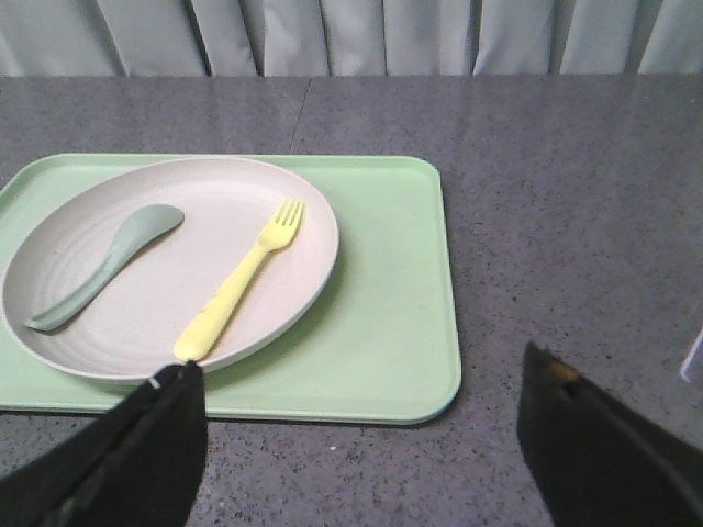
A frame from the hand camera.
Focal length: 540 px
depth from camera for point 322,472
28.4 centimeters.
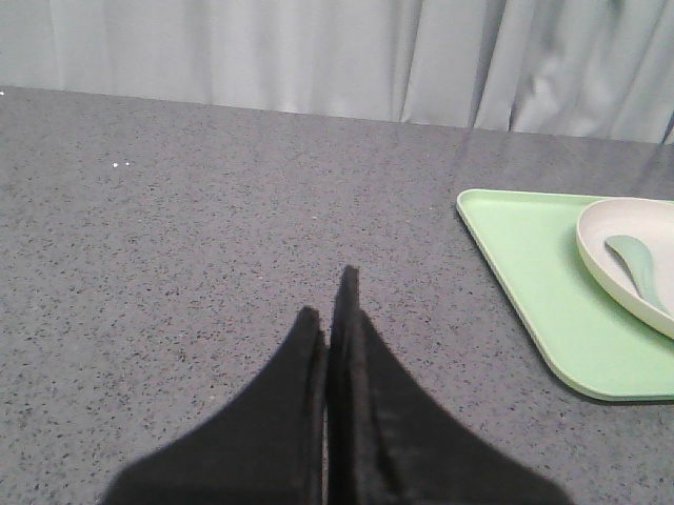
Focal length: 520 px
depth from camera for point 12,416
28.3 centimeters.
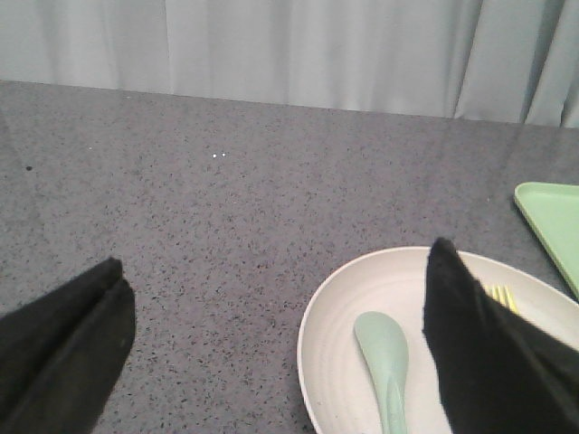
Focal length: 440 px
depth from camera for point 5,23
64.8 centimeters.
